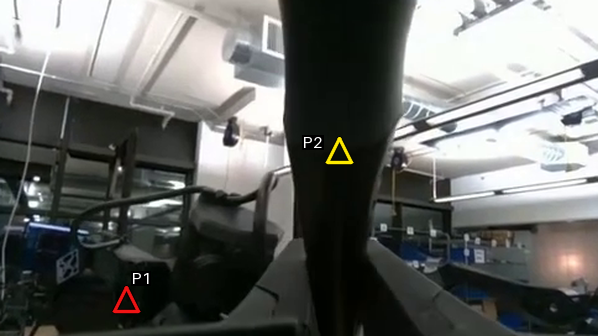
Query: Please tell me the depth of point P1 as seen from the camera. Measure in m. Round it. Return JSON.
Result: {"value_m": 0.3}
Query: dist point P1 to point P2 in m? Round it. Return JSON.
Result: {"value_m": 0.3}
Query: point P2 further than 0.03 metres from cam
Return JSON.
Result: {"value": true}
